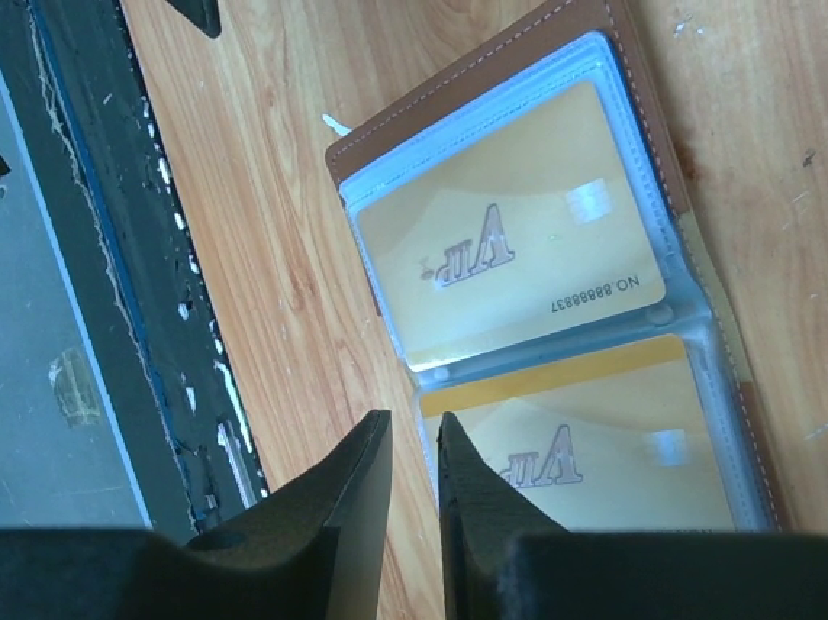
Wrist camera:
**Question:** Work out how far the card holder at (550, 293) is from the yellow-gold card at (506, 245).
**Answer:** roughly 17 millimeters

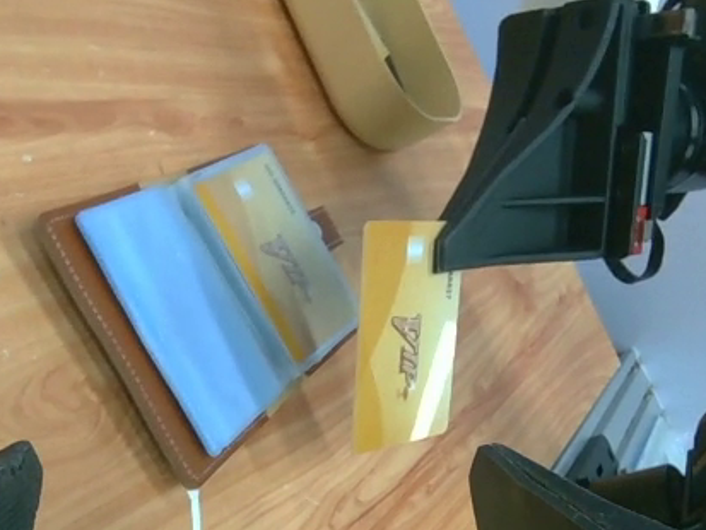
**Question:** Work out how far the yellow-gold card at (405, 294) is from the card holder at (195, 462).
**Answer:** roughly 98 millimeters

